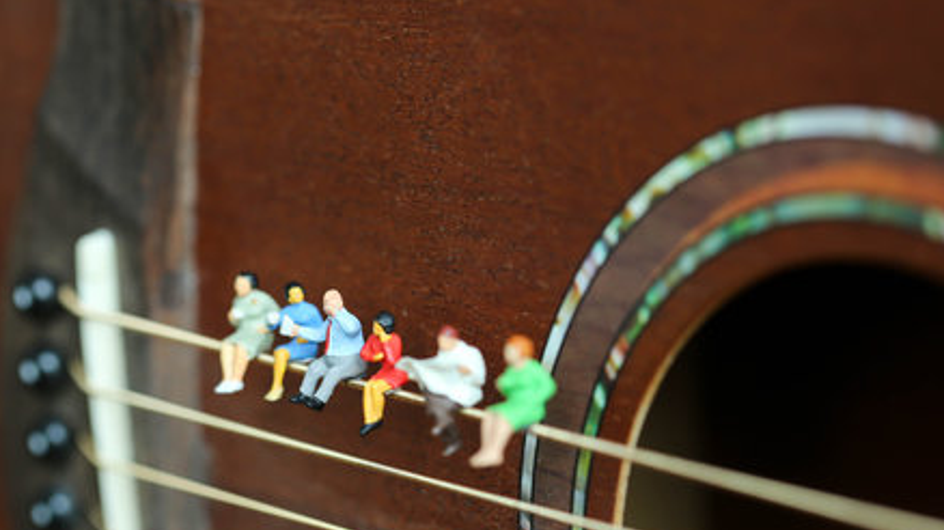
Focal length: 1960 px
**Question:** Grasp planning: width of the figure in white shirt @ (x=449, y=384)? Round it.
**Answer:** 1 centimeter

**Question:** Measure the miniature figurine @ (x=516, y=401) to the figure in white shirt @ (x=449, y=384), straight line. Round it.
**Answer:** 1 centimeter

